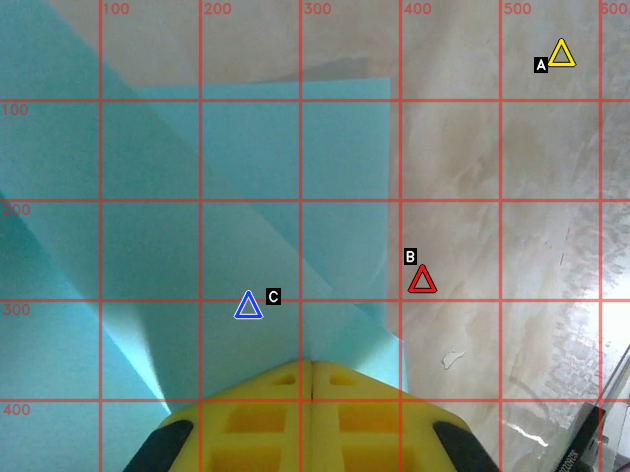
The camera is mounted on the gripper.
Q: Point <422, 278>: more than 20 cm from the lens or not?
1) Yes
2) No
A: 2)
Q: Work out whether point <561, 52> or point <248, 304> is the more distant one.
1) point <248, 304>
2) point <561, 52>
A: 2)
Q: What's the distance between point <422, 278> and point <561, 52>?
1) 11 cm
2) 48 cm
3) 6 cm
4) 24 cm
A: 1)
